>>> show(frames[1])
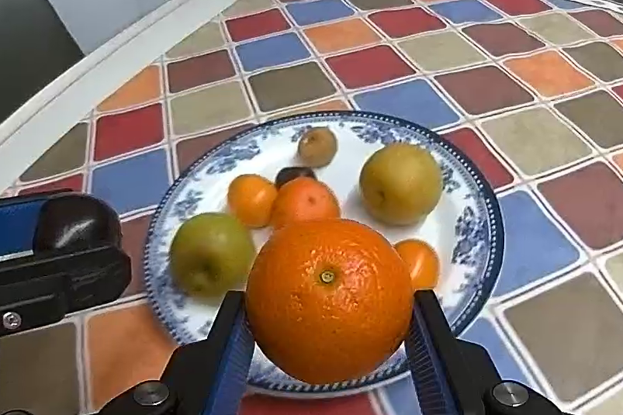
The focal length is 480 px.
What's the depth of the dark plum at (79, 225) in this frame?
Approximately 4.9in
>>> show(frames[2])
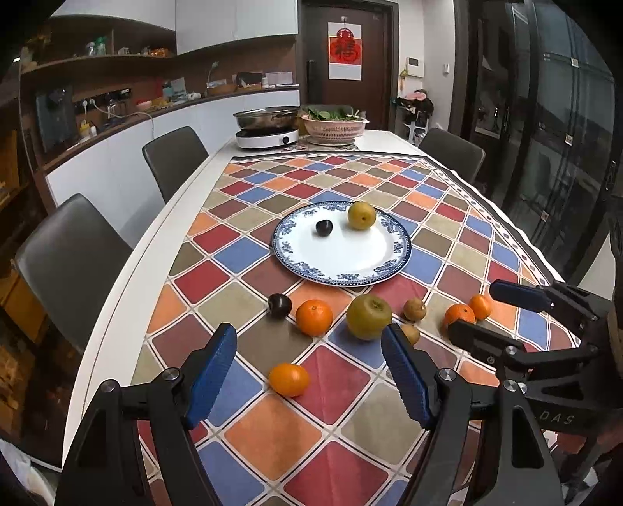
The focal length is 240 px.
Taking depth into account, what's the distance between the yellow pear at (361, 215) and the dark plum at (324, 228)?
Approximately 2.5in
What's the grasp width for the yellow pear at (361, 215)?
Approximately 1.9in
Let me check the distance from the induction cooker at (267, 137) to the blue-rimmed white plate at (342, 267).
Approximately 25.6in
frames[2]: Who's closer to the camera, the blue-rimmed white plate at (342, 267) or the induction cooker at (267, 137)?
The blue-rimmed white plate
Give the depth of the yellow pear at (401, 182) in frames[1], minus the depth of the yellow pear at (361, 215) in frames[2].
-4.3in
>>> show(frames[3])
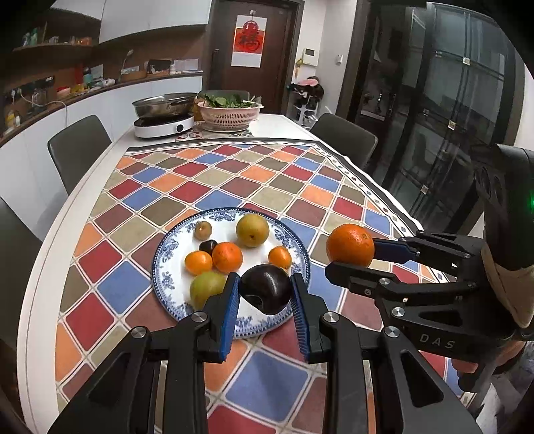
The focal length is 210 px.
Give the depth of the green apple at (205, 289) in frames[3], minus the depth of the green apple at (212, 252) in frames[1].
-1.5in
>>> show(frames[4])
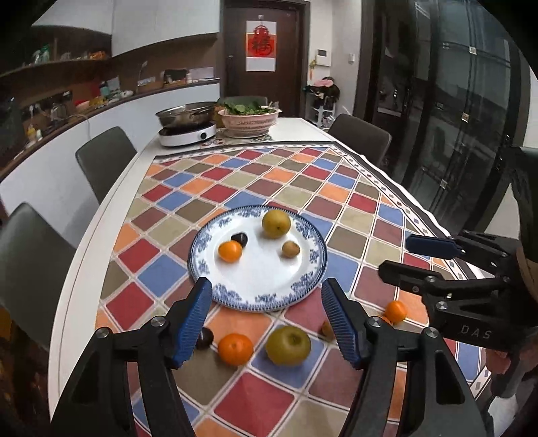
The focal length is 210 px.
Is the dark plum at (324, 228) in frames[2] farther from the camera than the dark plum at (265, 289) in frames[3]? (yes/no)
Yes
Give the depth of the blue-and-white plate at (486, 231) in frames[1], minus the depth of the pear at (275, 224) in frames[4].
-2.6in
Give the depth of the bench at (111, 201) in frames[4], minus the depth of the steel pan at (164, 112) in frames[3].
-5.0in
